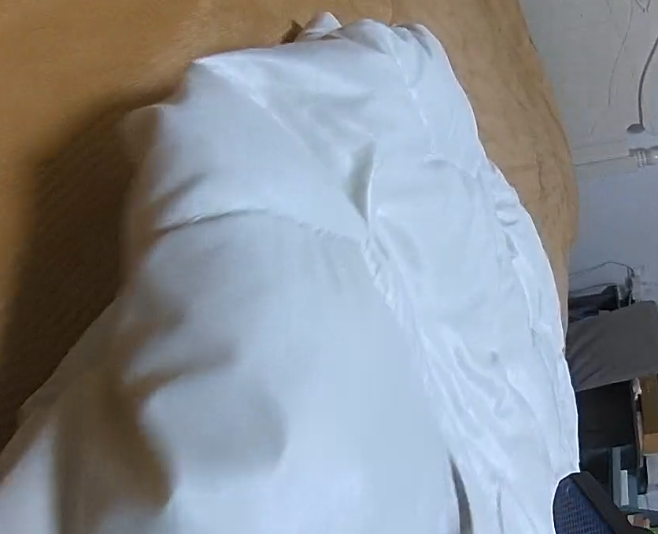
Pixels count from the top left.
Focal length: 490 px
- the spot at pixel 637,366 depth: 1.476 m.
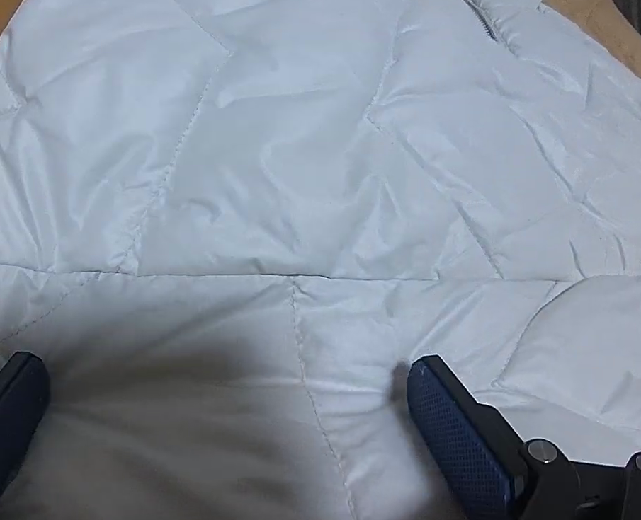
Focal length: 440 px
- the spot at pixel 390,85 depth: 0.169 m.
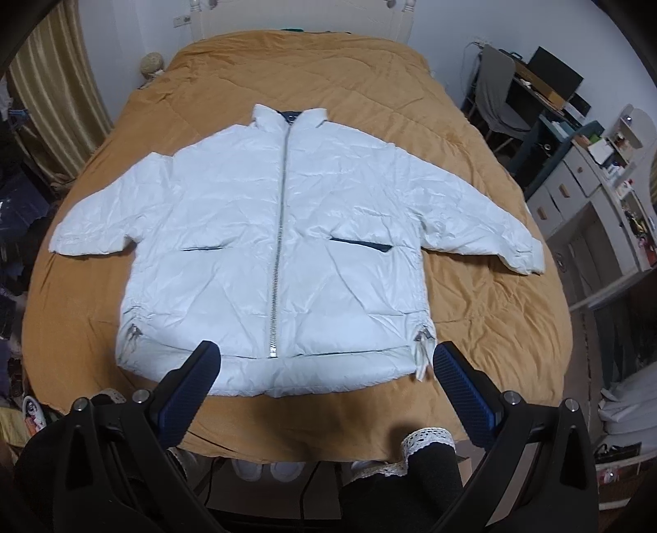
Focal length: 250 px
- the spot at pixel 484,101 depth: 1.201 m.
